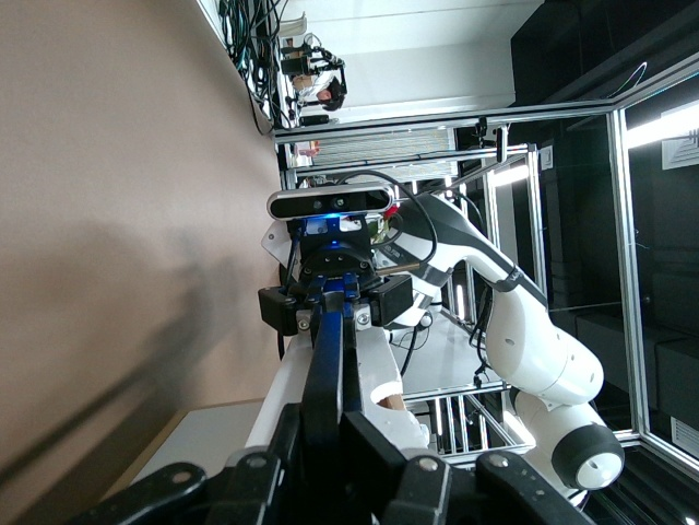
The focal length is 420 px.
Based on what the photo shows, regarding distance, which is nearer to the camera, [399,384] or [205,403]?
[399,384]

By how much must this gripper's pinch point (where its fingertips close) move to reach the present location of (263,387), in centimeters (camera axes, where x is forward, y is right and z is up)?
(62.6, -15.6, -16.3)

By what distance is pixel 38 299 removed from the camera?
23.5 centimetres

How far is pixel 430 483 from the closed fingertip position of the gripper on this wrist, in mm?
68

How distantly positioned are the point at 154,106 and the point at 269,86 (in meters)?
0.838

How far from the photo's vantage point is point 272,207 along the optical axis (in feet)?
1.184

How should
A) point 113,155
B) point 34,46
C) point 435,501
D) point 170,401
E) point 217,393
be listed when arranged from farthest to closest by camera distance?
point 217,393
point 170,401
point 113,155
point 34,46
point 435,501

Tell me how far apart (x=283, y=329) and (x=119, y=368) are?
12.2cm

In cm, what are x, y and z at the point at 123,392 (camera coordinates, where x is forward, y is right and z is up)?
(31.1, -16.9, -9.2)

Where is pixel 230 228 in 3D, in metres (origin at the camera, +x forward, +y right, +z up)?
(0.687, -0.198, 0.063)

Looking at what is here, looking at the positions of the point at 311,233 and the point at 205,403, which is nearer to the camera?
the point at 311,233

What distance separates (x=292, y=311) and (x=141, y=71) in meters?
0.289

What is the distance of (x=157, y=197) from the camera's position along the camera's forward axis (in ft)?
1.356

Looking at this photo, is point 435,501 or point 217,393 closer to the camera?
point 435,501

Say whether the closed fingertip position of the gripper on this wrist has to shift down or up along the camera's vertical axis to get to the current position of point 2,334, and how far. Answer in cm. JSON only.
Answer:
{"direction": "up", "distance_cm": 2.9}

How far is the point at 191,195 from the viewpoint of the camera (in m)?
0.514

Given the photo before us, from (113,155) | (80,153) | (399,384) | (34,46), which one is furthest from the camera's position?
(113,155)

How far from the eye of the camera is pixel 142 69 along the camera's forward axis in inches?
16.14

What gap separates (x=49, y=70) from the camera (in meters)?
0.268

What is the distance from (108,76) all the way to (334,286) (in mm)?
252

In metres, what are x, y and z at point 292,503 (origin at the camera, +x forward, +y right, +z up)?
(0.123, -0.018, -0.069)

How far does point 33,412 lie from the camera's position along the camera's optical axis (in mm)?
220

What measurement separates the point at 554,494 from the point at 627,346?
1.639 metres

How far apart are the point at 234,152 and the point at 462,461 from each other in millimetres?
1280

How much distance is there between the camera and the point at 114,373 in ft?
0.986

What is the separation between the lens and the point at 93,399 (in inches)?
10.72

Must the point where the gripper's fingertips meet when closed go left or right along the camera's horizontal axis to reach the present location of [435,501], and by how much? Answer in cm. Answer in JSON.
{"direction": "right", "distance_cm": 2.9}
